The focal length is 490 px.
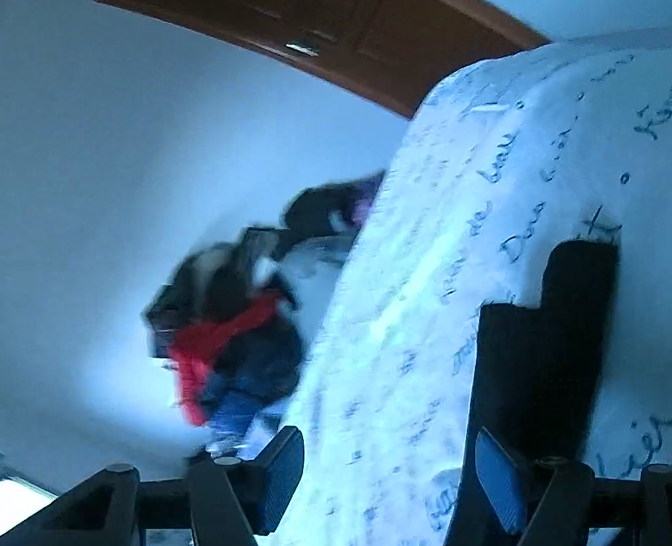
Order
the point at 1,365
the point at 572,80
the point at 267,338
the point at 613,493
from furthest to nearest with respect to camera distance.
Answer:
the point at 1,365, the point at 267,338, the point at 572,80, the point at 613,493

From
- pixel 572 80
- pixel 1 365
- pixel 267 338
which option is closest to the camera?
pixel 572 80

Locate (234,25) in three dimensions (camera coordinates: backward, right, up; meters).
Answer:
(-2.059, -0.495, 1.147)

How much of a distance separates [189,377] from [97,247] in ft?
3.328

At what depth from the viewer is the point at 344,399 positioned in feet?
1.357

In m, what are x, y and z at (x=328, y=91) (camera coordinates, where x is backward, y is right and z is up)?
(-2.216, -0.052, 0.853)

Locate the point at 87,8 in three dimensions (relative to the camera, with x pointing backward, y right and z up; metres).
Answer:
(-2.073, -1.326, 1.393)

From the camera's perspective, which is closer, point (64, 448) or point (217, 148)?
point (217, 148)

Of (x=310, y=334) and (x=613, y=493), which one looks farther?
(x=310, y=334)

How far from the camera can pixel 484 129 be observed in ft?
0.988

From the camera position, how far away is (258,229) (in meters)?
2.433

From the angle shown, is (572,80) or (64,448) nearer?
(572,80)

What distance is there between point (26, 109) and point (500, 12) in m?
2.448

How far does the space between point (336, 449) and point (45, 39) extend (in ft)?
9.090

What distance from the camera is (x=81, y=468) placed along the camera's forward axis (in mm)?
2867

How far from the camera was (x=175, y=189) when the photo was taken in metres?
2.395

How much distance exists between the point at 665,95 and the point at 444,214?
0.652ft

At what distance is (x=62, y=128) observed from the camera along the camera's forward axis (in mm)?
2286

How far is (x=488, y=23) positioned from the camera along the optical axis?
1104 mm

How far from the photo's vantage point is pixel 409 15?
78.86 inches

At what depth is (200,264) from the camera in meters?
2.397

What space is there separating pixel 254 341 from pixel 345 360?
5.180 ft

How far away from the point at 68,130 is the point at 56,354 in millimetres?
1392
